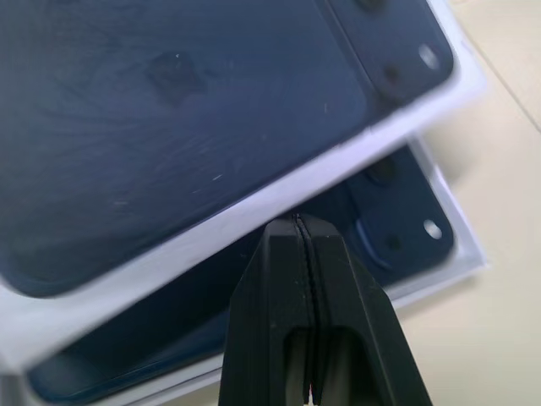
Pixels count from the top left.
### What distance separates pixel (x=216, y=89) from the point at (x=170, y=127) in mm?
20 mm

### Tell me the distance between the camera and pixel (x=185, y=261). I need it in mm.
Approximately 95 mm.

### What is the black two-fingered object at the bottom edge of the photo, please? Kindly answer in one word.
Gripper

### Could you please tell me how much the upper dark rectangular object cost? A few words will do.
I can't tell its price from the photo.

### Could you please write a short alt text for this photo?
Black gripper near two dark, white-edged rectangular objects

